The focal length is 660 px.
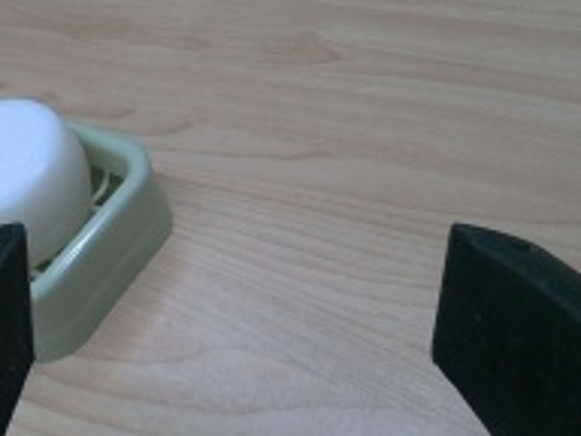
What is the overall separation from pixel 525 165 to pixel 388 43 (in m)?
0.095

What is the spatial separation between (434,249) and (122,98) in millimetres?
168

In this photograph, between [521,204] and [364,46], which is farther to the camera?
[364,46]

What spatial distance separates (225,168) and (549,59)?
0.145 meters

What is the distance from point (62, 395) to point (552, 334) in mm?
174

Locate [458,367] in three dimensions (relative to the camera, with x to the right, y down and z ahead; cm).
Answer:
(2.4, 2.2, 10.2)

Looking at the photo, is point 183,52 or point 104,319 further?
point 183,52

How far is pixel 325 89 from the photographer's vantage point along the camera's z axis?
0.305 meters

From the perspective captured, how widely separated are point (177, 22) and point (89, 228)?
17.9 cm

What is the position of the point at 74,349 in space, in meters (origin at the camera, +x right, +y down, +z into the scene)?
(-0.076, 0.046, 0.222)

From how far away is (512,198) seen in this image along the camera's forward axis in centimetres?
25.3

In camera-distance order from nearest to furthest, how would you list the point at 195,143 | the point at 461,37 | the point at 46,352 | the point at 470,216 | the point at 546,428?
the point at 546,428 → the point at 46,352 → the point at 470,216 → the point at 195,143 → the point at 461,37

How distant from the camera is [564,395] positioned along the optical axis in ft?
0.266

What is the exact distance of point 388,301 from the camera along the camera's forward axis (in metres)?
0.227

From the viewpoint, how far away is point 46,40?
14.24 inches

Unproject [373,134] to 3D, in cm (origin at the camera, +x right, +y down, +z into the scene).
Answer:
(3.3, -3.4, 28.2)

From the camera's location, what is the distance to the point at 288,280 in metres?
0.236

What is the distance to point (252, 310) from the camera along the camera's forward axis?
9.01 inches

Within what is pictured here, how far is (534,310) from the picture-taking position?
8.6cm

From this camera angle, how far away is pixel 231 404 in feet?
0.676

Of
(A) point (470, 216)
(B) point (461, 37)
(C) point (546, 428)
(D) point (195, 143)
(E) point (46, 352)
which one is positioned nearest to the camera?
(C) point (546, 428)

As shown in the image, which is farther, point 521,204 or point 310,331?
point 521,204
